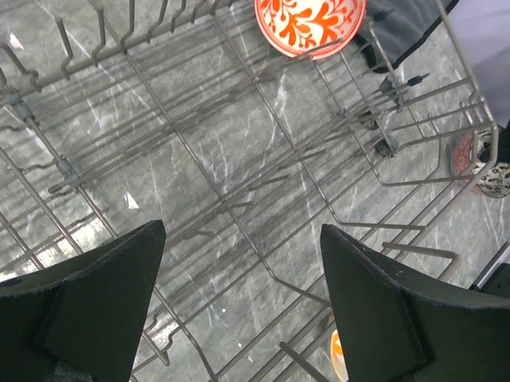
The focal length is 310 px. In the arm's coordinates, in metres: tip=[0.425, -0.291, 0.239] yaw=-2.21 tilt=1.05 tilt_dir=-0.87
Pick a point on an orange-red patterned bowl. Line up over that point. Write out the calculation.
Orange-red patterned bowl: at (296, 27)
Where the gripper would land: (179, 230)
Error right in the image ≈ 0.119 m
Error up in the image ≈ 0.240 m
Image right, in the arm's axes = (cos(yaw), sin(yaw)) = (cos(-2.21), sin(-2.21)) = (-0.597, -0.803)
Image up, in the arm's axes = (-sin(yaw), cos(yaw)) = (0.803, -0.597)
Move = error right · image right + error up · image up = 0.119 · (-0.597, -0.803) + 0.240 · (0.803, -0.597) = (0.122, -0.239) m
Target = tip + move = (0.425, -0.291) + (0.122, -0.239) = (0.547, -0.530) m
Length of the move = √(0.122² + (-0.239)²) = 0.268 m
Lined up already (within 0.02 m)? 0.268 ≥ 0.02, so no
